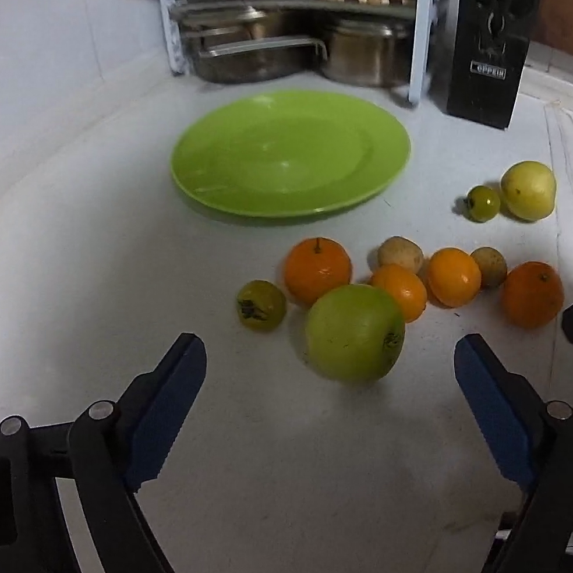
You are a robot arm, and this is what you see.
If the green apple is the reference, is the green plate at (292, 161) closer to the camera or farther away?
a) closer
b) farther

b

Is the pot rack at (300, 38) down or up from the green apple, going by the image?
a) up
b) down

a

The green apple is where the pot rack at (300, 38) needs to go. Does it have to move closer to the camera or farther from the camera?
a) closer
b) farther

a

